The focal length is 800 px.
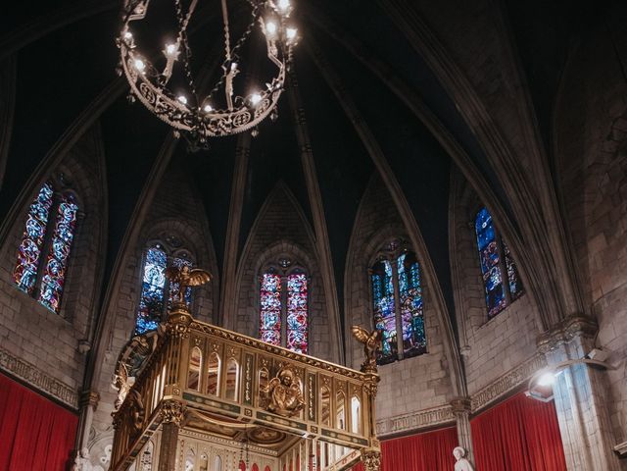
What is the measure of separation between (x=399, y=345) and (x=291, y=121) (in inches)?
228

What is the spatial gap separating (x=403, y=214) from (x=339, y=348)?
10.3 feet

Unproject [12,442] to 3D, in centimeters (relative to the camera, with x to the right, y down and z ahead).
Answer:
(-496, 339, 1320)

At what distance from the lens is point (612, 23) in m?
14.1

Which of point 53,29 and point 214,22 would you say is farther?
point 214,22

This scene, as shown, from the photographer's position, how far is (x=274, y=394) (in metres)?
9.31

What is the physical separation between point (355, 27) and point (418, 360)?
6891mm

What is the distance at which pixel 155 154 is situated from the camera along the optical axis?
17.7 metres

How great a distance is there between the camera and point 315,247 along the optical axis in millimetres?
18438

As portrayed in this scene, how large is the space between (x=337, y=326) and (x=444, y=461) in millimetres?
3706

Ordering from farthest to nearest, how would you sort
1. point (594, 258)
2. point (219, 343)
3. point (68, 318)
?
1. point (68, 318)
2. point (594, 258)
3. point (219, 343)

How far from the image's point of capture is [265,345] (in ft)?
31.5

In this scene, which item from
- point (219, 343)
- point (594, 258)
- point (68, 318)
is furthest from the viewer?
point (68, 318)

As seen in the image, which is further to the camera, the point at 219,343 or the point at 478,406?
the point at 478,406

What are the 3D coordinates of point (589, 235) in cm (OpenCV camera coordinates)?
(466, 1, 1356)

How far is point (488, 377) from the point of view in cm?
1481

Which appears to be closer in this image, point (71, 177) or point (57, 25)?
point (57, 25)

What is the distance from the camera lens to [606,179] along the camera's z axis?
44.7 ft

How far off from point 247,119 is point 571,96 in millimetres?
7048

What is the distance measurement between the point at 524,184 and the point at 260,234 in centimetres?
671

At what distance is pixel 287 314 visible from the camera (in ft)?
58.1

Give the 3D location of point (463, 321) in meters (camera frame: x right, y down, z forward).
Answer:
(2.98, 1.70, 15.89)

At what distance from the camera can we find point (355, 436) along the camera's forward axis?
9.56 metres
